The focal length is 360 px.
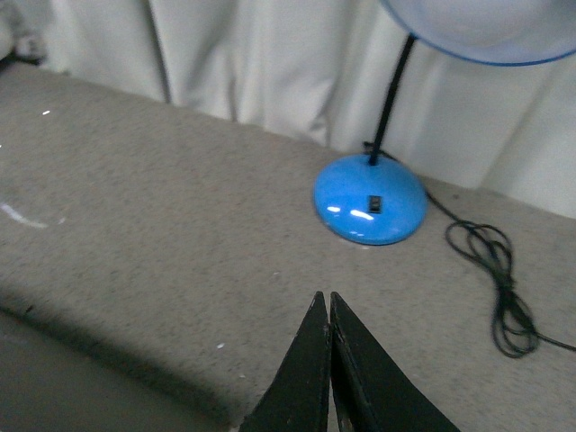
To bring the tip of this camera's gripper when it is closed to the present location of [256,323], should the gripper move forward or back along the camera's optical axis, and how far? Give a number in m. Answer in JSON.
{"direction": "forward", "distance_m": 0.267}

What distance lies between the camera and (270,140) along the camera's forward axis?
55.5cm

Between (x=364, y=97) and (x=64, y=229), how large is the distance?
1.338ft

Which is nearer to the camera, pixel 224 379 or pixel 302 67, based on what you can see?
pixel 224 379

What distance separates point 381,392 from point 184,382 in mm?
310

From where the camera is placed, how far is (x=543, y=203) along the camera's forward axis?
0.48 m

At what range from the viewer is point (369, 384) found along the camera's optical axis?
0.07 meters

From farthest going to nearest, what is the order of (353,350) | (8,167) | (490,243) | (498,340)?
1. (8,167)
2. (490,243)
3. (498,340)
4. (353,350)

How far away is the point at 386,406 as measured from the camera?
62 millimetres

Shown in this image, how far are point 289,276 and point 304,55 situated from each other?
0.880 feet

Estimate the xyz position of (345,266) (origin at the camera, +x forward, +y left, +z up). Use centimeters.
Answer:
(41.5, -6.6, -5.4)

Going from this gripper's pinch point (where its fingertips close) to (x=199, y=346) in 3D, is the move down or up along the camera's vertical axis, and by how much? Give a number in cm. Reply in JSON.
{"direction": "down", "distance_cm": 10.2}

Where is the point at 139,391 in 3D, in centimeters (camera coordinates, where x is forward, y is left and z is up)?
(31.6, 13.2, -15.3)

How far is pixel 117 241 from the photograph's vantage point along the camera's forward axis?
0.42 metres

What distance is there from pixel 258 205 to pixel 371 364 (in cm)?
40.6

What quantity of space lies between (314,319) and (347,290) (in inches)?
12.66

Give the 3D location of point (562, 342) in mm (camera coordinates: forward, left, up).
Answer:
(365, -282, -126)

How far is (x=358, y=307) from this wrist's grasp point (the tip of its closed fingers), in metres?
0.30

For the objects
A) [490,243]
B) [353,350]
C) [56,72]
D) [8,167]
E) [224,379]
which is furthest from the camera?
[56,72]

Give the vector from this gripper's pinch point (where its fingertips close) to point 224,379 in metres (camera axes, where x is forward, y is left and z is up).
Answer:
(0.231, 0.067, -0.125)

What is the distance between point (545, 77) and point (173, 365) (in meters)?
0.48

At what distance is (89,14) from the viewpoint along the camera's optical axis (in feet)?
1.65

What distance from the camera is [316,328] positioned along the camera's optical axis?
81 mm

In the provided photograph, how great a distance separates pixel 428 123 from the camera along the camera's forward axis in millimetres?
450

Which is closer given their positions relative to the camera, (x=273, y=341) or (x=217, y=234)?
(x=273, y=341)

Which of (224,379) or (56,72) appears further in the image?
(56,72)

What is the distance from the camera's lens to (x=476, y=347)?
0.36m
